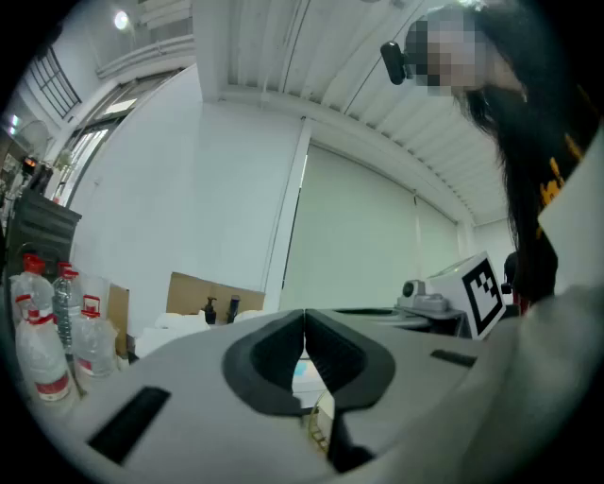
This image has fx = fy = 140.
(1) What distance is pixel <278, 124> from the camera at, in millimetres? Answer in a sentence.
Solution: In camera coordinates, pixel <278, 124> has a depth of 1146 millimetres.
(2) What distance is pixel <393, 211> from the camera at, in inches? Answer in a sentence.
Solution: Along the camera's viewing axis, pixel <393, 211> is 60.8 inches out.
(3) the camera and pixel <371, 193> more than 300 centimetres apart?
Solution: No
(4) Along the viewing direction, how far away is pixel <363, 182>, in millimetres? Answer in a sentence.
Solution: The camera is separated from pixel <363, 182> by 1486 millimetres.
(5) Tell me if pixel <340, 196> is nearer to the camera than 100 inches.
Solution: Yes
